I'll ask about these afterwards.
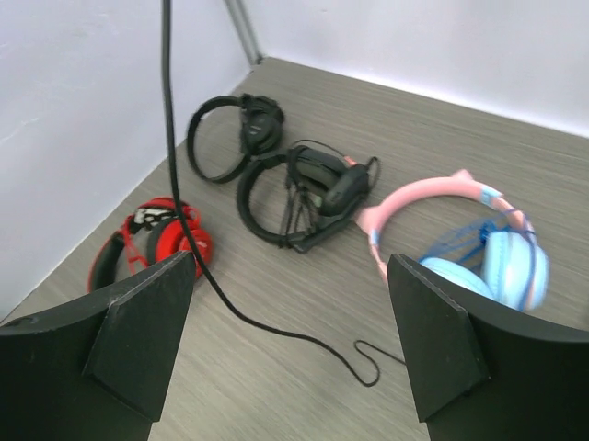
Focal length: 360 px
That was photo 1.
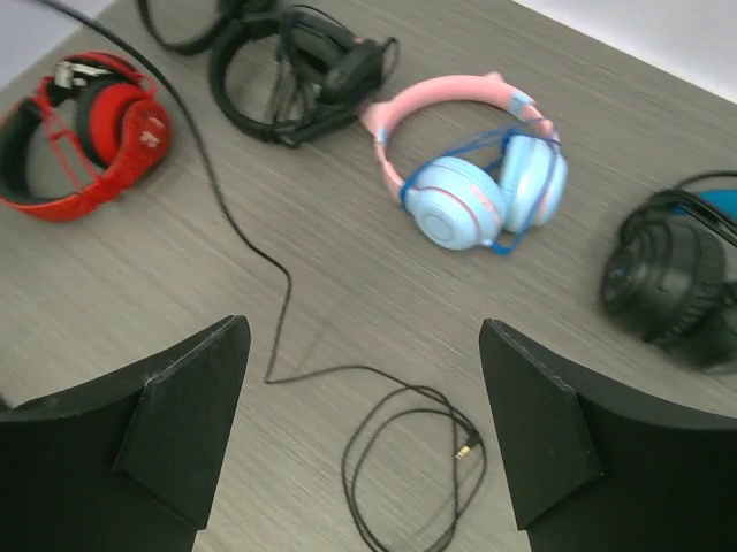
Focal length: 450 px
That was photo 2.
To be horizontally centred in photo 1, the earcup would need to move left.
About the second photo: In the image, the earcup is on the right.
